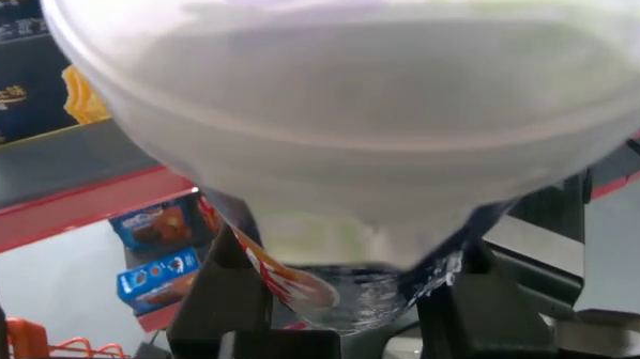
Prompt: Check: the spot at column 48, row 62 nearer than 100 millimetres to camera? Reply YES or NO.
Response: NO

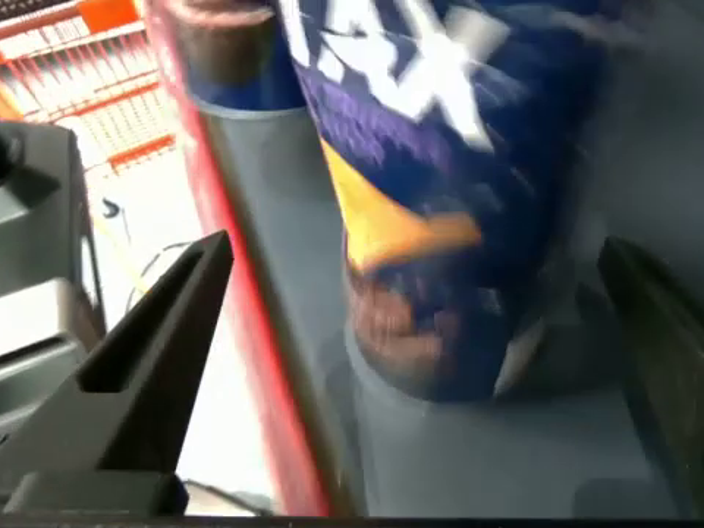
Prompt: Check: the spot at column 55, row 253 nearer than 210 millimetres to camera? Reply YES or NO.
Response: NO

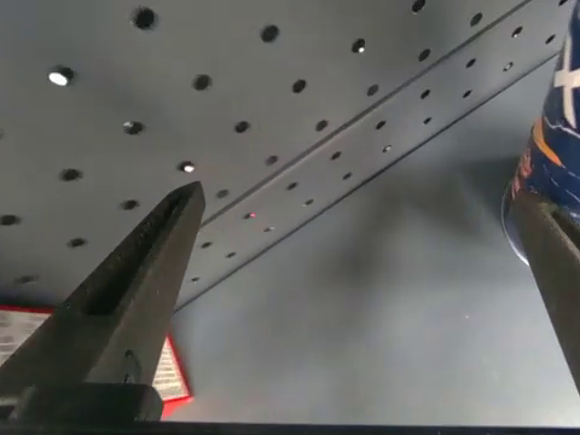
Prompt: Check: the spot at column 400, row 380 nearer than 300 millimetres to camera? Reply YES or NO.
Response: YES

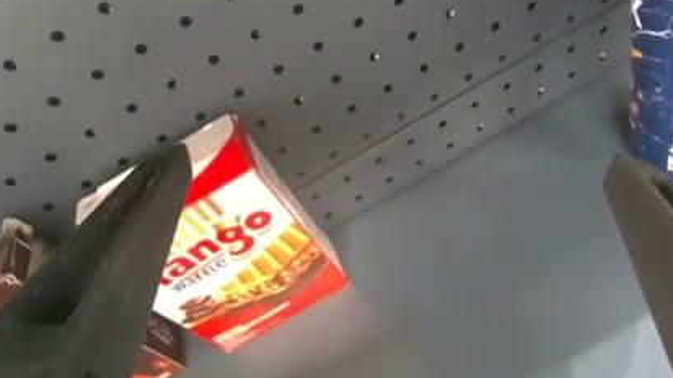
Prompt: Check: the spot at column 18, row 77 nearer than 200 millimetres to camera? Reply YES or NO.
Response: NO

